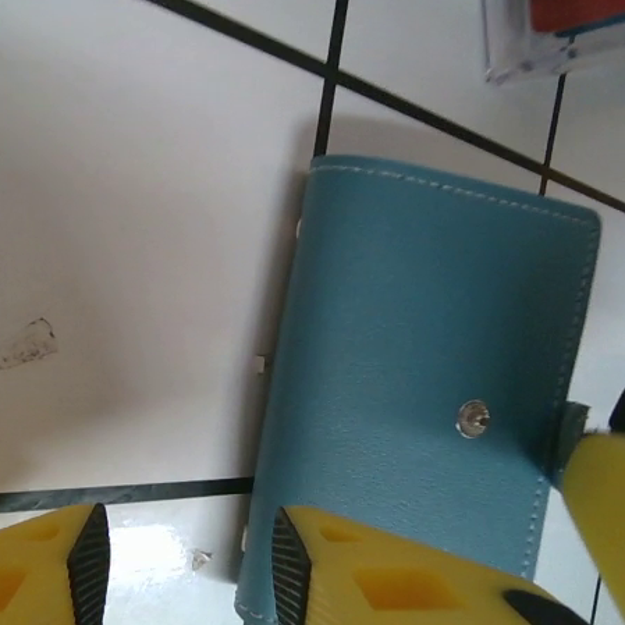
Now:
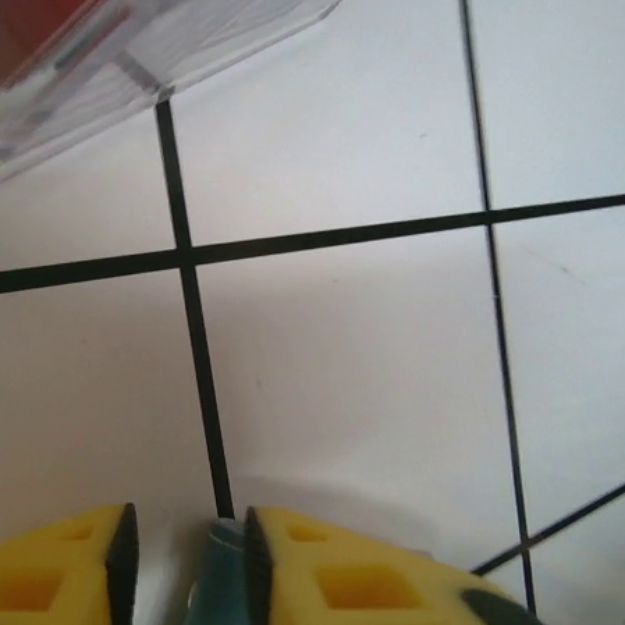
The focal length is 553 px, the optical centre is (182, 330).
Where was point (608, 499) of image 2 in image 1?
out of view
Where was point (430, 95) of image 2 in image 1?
out of view
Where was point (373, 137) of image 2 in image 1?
out of view
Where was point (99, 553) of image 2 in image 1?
on the gripper
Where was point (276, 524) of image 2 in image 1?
on the gripper
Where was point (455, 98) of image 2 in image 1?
out of view
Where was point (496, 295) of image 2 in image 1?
out of view
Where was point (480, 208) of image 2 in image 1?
out of view
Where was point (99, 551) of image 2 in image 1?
on the gripper
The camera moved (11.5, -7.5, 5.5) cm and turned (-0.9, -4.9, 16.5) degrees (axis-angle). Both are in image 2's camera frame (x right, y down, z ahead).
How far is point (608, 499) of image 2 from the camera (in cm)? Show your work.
In image 1: out of view, so can't triangulate
Depth by eye ≈ 18.8 cm
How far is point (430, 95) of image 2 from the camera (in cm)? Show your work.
In image 1: out of view, so can't triangulate
Depth by eye ≈ 14.8 cm
